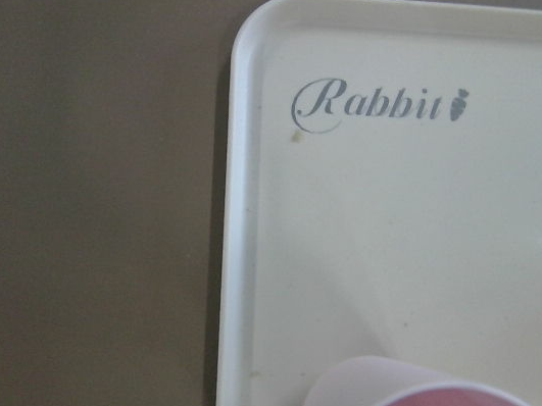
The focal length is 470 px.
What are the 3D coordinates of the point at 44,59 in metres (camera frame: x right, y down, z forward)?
(-0.105, -0.066, 0.223)

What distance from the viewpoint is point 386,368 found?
0.21m

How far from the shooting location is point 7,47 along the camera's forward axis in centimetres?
22.2

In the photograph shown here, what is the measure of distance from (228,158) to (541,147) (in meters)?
0.15

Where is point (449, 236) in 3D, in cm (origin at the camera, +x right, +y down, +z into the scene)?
(8.5, 1.6, 22.6)

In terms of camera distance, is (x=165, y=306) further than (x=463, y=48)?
No

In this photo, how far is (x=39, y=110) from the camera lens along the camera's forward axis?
220mm

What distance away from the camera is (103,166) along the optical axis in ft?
0.72

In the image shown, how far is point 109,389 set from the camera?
206 millimetres

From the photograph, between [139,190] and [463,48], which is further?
[463,48]

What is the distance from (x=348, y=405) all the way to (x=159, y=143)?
14.1 cm

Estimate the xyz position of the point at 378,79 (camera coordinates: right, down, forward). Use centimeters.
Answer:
(5.2, -6.0, 23.3)

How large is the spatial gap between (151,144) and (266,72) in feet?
0.21

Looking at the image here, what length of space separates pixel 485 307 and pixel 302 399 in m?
0.10

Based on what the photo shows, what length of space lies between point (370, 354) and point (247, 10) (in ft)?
0.57

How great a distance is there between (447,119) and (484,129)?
19mm

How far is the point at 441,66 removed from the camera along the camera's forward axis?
237mm

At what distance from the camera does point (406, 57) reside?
0.774 ft

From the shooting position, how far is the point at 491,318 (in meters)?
0.22

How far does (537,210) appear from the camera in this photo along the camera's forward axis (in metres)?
0.23
